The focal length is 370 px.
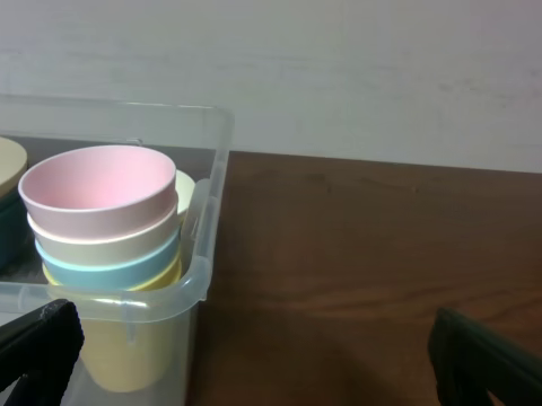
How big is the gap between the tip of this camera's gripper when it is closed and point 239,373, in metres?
0.19

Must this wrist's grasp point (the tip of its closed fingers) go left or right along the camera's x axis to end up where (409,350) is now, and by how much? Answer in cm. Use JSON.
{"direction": "right", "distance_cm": 11.6}

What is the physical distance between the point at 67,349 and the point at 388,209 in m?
0.46

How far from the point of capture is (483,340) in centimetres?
7.8

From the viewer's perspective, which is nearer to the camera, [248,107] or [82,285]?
[82,285]

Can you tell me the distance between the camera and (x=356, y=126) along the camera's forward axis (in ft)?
1.98

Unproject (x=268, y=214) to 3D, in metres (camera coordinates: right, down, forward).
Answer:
(-0.004, 0.015, 0.453)

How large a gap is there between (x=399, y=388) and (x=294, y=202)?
10.39 inches

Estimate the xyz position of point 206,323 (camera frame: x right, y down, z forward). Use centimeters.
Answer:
(-5.4, 10.0, 30.1)

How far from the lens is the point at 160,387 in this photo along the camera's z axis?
236 millimetres

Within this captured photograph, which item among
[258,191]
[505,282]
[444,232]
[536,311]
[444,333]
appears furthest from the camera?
[258,191]

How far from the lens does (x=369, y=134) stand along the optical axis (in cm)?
61.1

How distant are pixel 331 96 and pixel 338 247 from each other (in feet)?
0.89

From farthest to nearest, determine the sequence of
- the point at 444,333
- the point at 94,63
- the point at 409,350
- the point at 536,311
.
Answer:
the point at 94,63
the point at 536,311
the point at 409,350
the point at 444,333

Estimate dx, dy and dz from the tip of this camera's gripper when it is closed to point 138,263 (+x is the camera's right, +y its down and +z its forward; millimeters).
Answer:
(-59, -5, 80)

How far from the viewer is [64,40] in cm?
52.7

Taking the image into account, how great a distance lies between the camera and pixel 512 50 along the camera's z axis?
556mm

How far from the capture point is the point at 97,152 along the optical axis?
205 millimetres

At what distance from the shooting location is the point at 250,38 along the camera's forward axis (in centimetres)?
52.7

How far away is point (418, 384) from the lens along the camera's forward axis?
0.27 m

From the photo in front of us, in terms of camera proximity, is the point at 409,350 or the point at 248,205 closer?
the point at 409,350

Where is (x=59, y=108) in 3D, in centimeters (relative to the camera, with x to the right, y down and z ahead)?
(-21.4, -9.5, 35.5)

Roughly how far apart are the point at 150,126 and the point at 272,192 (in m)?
0.20

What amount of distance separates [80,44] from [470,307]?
1.986ft

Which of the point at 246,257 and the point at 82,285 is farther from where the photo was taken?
the point at 246,257

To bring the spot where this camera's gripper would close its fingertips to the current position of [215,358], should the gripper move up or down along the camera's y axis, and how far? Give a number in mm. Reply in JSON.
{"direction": "down", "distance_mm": 83}

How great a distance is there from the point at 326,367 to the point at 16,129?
0.38 meters
